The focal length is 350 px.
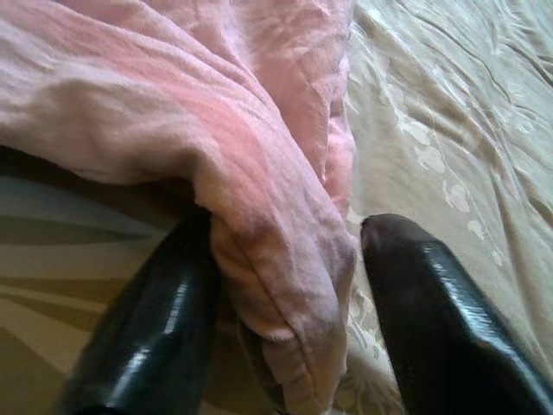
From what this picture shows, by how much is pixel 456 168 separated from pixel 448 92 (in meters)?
0.067

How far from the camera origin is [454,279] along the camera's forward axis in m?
0.065

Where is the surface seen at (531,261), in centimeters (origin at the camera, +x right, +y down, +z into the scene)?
(17.5, 3.9, 23.0)

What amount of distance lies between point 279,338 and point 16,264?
0.073 metres

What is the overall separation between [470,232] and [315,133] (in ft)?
0.477

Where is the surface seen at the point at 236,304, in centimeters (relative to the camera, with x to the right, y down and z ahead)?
(-0.8, 2.1, 7.2)

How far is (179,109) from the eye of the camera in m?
0.071

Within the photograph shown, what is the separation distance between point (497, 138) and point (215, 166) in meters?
0.281

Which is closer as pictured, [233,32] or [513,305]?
[233,32]

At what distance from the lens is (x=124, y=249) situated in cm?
10.1

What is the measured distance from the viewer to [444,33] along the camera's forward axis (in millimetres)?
289

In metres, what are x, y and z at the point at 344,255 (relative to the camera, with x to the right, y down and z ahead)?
(0.018, 0.013, 0.087)

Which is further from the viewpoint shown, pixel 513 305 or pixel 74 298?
pixel 513 305

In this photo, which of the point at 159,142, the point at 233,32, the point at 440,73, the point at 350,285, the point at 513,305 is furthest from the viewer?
the point at 440,73

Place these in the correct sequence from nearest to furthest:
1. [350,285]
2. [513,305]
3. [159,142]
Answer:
1. [159,142]
2. [350,285]
3. [513,305]

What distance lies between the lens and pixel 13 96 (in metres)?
0.072

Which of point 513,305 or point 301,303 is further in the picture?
point 513,305

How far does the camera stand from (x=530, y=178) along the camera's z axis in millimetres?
275

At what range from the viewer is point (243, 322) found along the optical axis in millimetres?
74

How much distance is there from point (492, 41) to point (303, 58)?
326 mm

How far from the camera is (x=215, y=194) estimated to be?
2.47 inches

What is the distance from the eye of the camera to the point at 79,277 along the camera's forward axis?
0.095 metres

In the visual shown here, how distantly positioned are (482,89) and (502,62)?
0.083 metres
